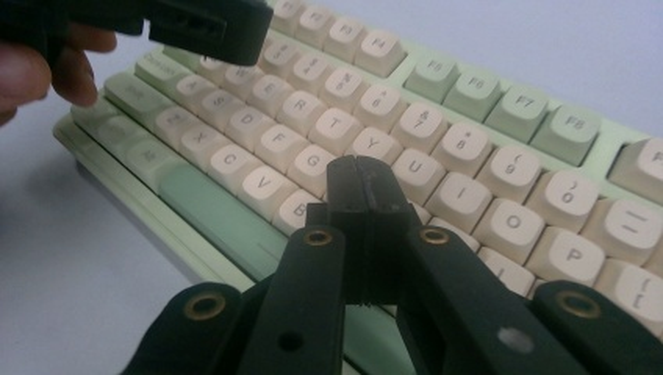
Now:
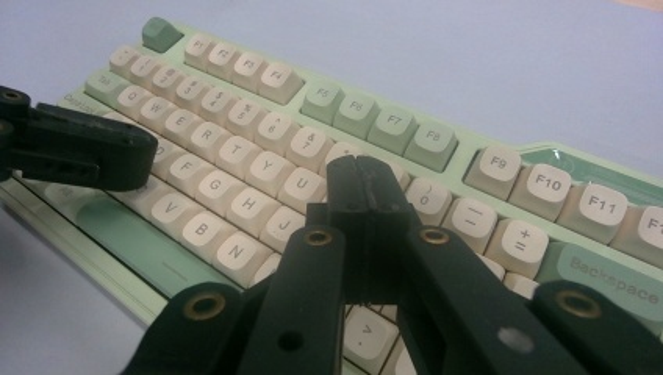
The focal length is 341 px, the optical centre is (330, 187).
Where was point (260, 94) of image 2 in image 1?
[356, 64]
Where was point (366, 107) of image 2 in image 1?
[489, 84]
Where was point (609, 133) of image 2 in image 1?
out of view
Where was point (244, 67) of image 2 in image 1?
[341, 33]
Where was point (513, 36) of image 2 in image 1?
[635, 18]
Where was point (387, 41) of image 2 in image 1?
[482, 18]
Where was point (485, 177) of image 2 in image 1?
[645, 177]
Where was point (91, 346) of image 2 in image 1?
hidden
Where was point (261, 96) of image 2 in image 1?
[358, 66]
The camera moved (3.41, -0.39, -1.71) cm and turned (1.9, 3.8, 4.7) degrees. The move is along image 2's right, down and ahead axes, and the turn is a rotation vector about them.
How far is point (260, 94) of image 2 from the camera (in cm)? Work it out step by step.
Match in image 1: (356, 64)
Lens distortion: small
Corrected for the turn = (356, 64) rotated by (-1.9, -3.8, -4.7) degrees = (324, 76)
Parallax in x = 324 − 260 = 64 px
Pixels from centre = 324 − 330 = -6 px
Depth = (focal length × move right − pixels from centre × move ahead) ÷ parallax = (341 × 3.41 − (-6) × (-1.71)) ÷ 64 = (1162.81 − 10.26) ÷ 64 = 1152.55 ÷ 64 = 18.0 cm
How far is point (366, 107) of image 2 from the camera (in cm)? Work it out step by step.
Match in image 1: (489, 84)
Lens distortion: small
Corrected for the turn = (489, 84) rotated by (-1.9, -3.8, -4.7) degrees = (453, 88)
Parallax in x = 453 − 366 = 87 px
Pixels from centre = 453 − 330 = 123 px
Depth = (focal length × move right − pixels from centre × move ahead) ÷ parallax = (341 × 3.41 − 123 × (-1.71)) ÷ 87 = (1162.81 − (-210.33)) ÷ 87 = 1373.14 ÷ 87 = 15.8 cm
